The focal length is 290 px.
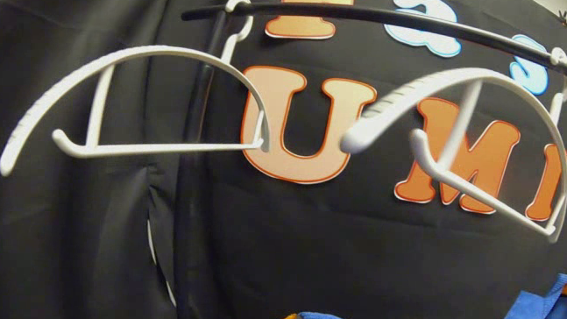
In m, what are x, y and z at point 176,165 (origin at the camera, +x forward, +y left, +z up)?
(0.718, 0.289, -0.013)

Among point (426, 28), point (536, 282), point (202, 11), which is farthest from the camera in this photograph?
point (536, 282)

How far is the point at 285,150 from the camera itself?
68.5 centimetres

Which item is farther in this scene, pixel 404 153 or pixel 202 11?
pixel 404 153

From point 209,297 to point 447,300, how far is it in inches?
31.84

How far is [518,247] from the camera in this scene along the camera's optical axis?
2.028ft

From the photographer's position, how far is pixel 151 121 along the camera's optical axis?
68.0 centimetres

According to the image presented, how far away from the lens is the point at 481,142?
2.032 feet

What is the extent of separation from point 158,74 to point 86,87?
24.8 centimetres

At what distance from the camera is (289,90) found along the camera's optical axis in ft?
2.18

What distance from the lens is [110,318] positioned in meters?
0.52

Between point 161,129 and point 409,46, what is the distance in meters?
0.69

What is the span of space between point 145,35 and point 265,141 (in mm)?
501

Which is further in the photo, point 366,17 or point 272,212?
point 272,212

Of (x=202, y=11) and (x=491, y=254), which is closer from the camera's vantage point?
(x=202, y=11)

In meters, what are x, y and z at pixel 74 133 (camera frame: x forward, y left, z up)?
(0.432, 0.410, 0.066)

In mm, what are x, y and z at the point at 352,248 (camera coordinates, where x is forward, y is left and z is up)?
(710, -186, -274)

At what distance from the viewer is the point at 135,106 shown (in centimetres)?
61.6

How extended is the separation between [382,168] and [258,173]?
0.32 m

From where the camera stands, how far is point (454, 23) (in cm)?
18.8

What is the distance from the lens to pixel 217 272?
803 millimetres

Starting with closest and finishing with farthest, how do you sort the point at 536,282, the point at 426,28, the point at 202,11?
the point at 426,28, the point at 202,11, the point at 536,282

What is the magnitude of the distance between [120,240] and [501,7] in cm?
137.2
